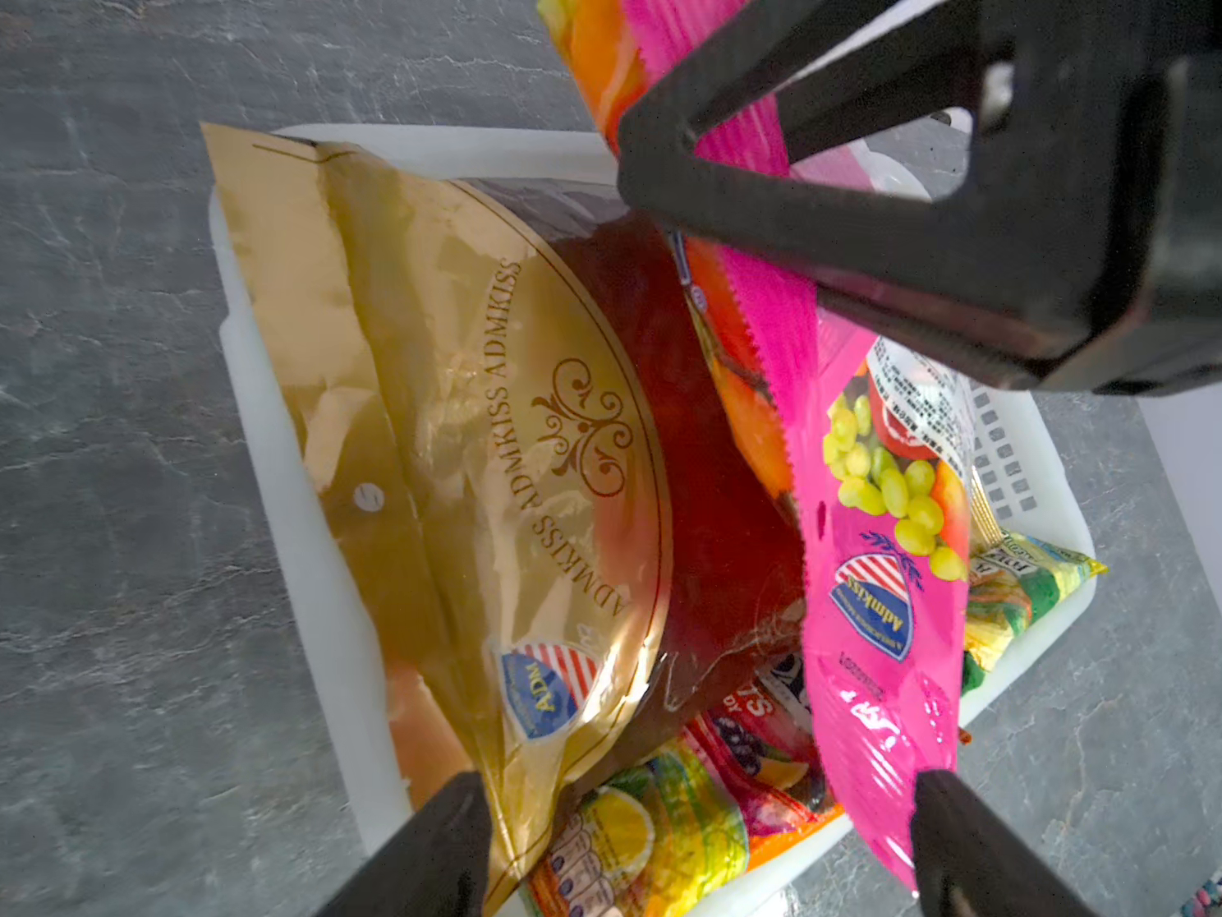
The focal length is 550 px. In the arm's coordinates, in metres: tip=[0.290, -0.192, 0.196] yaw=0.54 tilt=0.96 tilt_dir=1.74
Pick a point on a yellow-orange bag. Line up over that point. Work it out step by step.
Yellow-orange bag: pixel (650, 837)
Going straight down, the gripper lands at: (567, 773)
Gap right in the picture ≈ 0.024 m
Gap up in the picture ≈ -0.017 m
Picture right, in the arm's axes = (cos(yaw), sin(yaw)) = (cos(0.54), sin(0.54)) = (0.858, 0.514)
Picture up, in the arm's axes = (-sin(yaw), cos(yaw)) = (-0.514, 0.858)
Move = gap right × picture right + gap up × picture up = 0.024 × (0.858, 0.514) + (-0.017) × (-0.514, 0.858) = (0.029, -0.002) m
New position = tip + move = (0.290, -0.192) + (0.029, -0.002) = (0.319, -0.194) m
Distance to move = √(0.029² + (-0.002)²) = 0.029 m
Already lined up (within 0.02 m)? 0.029 ≥ 0.02, so no
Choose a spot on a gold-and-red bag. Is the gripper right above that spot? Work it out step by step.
Gold-and-red bag: pixel (477, 444)
Going straight down, the gripper lands at: (567, 773)
Gap right in the picture ≈ -0.039 m
Gap up in the picture ≈ 0.083 m
Picture right, in the arm's axes = (cos(yaw), sin(yaw)) = (cos(0.54), sin(0.54)) = (0.858, 0.514)
Picture up, in the arm's axes = (-sin(yaw), cos(yaw)) = (-0.514, 0.858)
Move = gap right × picture right + gap up × picture up = -0.039 × (0.858, 0.514) + 0.083 × (-0.514, 0.858) = (-0.076, 0.051) m
New position = tip + move = (0.290, -0.192) + (-0.076, 0.051) = (0.214, -0.141) m
Distance to move = √((-0.076)² + 0.051²) = 0.092 m
Lined up (within 0.02 m)? 0.092 ≥ 0.02, so no
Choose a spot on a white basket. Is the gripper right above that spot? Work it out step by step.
White basket: pixel (281, 479)
Going straight down, the gripper lands at: (567, 773)
Gap right in the picture ≈ -0.085 m
Gap up in the picture ≈ 0.067 m
Picture right, in the arm's axes = (cos(yaw), sin(yaw)) = (cos(0.54), sin(0.54)) = (0.858, 0.514)
Picture up, in the arm's axes = (-sin(yaw), cos(yaw)) = (-0.514, 0.858)
Move = gap right × picture right + gap up × picture up = -0.085 × (0.858, 0.514) + 0.067 × (-0.514, 0.858) = (-0.107, 0.014) m
New position = tip + move = (0.290, -0.192) + (-0.107, 0.014) = (0.183, -0.178) m
Distance to move = √((-0.107)² + 0.014²) = 0.108 m
Lined up (within 0.02 m)? 0.108 ≥ 0.02, so no
